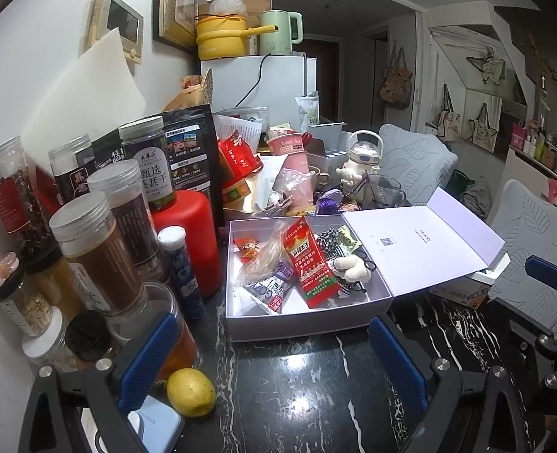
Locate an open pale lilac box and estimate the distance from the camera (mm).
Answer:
[303,326], 288 mm

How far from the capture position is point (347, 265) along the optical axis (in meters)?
0.330

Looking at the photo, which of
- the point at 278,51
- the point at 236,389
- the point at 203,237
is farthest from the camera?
the point at 278,51

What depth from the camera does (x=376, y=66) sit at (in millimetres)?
2427

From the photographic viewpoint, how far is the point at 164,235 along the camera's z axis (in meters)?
0.251

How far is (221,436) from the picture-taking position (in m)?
0.180

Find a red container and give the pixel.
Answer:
(191, 239)

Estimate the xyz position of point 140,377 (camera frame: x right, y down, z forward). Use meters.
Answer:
(-0.050, 0.054, 0.063)

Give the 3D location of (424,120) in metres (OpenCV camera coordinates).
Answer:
(1.269, -0.942, 1.632)

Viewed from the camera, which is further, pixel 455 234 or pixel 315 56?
pixel 315 56

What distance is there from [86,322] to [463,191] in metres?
2.412

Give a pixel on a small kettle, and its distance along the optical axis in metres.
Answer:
(365, 154), 0.551 metres

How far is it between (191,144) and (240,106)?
0.723 m

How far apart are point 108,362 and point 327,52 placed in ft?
13.896

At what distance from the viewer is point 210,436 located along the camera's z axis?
0.586ft

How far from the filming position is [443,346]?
0.265 metres

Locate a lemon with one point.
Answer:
[191,392]

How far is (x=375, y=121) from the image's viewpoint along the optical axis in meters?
2.800

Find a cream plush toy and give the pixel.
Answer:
(353, 268)

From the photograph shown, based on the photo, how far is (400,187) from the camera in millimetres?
488

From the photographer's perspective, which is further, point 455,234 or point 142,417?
point 455,234

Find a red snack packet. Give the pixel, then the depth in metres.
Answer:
(313,268), 0.350 metres

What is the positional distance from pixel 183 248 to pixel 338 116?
13.217 ft
